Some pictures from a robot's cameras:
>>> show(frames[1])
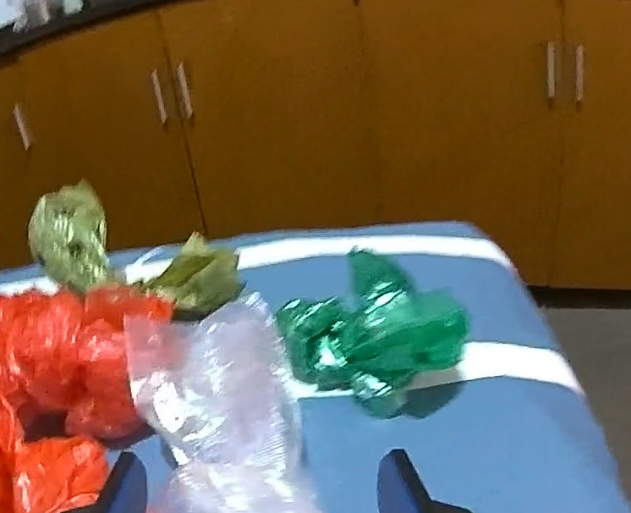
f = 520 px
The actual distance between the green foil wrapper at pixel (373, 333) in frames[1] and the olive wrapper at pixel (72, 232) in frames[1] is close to 224 millimetres.
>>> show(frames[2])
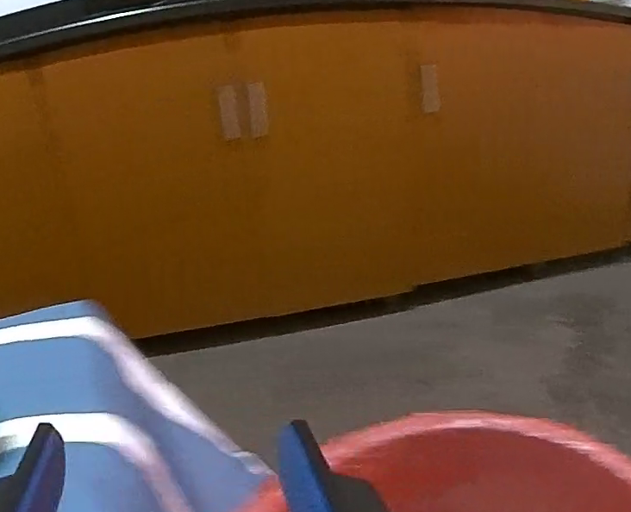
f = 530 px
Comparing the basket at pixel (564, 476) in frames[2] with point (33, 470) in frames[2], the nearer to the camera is point (33, 470) in frames[2].
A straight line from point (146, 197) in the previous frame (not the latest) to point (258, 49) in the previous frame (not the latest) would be 418 millimetres long.
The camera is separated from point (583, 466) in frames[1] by 192 millimetres.
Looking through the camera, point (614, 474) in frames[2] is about 258 millimetres away.
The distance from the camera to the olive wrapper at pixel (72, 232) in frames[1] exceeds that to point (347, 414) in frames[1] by 95 millimetres.
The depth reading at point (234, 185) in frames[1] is 1071 millimetres.
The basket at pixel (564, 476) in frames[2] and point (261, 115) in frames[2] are 872 millimetres apart.
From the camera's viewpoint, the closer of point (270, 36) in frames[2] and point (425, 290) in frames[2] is point (270, 36) in frames[2].
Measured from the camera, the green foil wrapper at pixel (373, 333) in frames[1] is 240 millimetres away.
